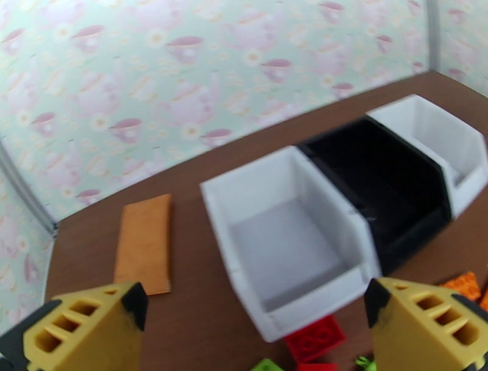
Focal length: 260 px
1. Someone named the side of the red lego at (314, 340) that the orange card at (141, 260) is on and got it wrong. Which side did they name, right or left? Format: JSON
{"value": "right"}
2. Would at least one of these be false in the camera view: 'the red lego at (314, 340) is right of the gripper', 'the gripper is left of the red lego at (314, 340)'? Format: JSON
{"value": "no"}
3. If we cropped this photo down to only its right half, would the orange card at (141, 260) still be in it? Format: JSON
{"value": "no"}
